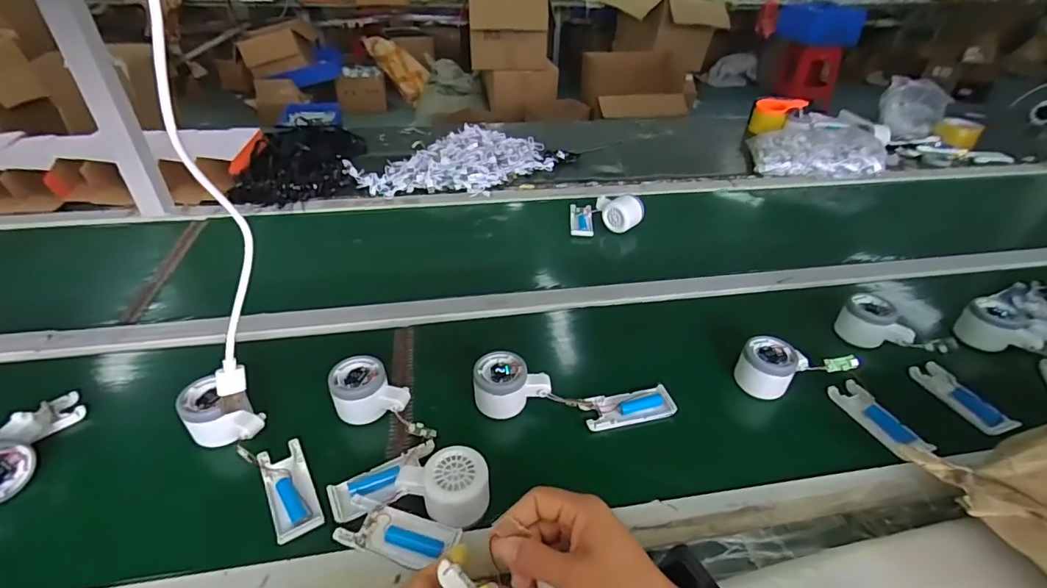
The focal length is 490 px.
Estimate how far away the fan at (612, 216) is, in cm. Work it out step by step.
Opposite edges: (569, 219), (645, 211)
Physical size: about 13.6 cm
Apparent size = sqrt((645 - 569)^2 + (219 - 211)^2) = 76 px
Depth = focal length * physical size / apparent size = 490 * 13.6 / 76 = 87.7 cm
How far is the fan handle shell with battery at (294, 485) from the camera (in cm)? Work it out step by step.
Opposite edges: (262, 451), (291, 540)
Physical size: about 8.9 cm
Apparent size = sqrt((291 - 262)^2 + (540 - 451)^2) = 94 px
Depth = focal length * physical size / apparent size = 490 * 8.9 / 94 = 46.4 cm
